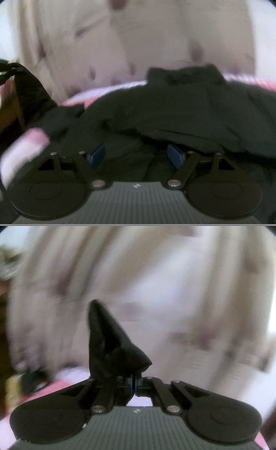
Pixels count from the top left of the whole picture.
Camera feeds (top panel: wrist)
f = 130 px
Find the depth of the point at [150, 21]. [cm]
About 33.6cm

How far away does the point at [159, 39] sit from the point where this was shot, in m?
About 0.374m

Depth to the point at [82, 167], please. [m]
About 0.068m

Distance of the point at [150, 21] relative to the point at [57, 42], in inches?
About 18.8in

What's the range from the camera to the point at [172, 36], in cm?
About 35.6cm

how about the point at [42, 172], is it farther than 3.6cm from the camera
Yes

